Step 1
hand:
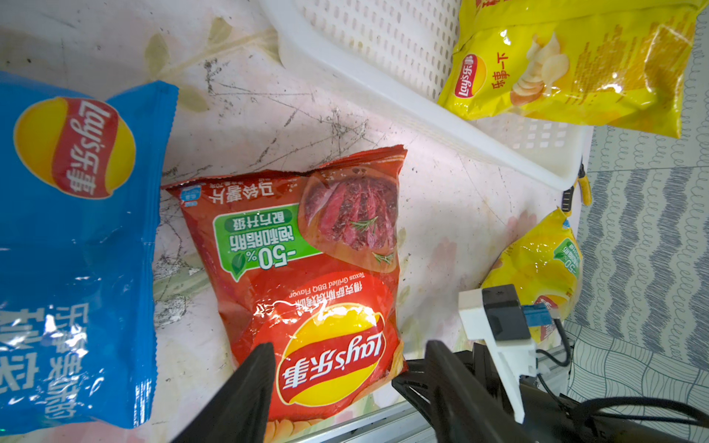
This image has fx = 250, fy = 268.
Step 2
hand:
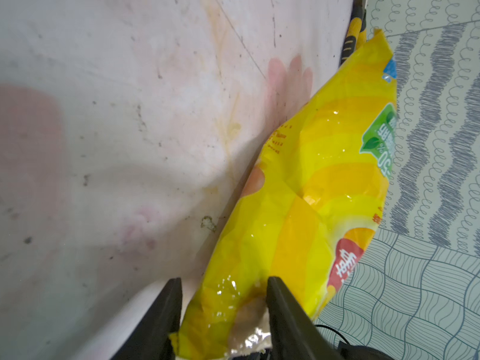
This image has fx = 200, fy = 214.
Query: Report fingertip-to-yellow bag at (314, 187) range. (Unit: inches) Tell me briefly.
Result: About 2.9 inches.
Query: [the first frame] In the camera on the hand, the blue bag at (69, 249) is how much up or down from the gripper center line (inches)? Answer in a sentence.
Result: You need 1.1 inches up.
